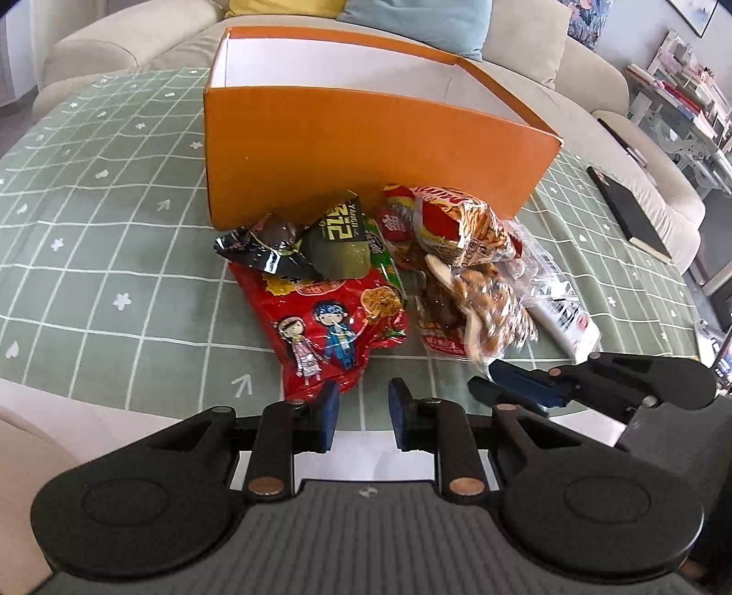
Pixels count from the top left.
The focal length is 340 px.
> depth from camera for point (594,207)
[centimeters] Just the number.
44.9
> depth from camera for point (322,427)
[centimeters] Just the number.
9.1
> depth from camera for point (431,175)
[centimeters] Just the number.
24.9
